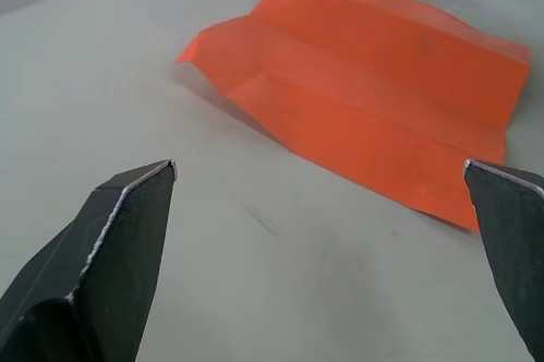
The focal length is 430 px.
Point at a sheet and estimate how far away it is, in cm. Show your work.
Location: (363, 99)
Edges: (232, 19), (504, 144)
Apparent size = sqrt((504 - 232)^2 + (144 - 19)^2) = 299 px
True size: about 15.0 cm
Distance = focal length * true size / apparent size = 430 * 15.0 / 299 = 21.6 cm
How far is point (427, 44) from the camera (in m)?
0.227
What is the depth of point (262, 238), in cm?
15.7
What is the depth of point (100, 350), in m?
0.062
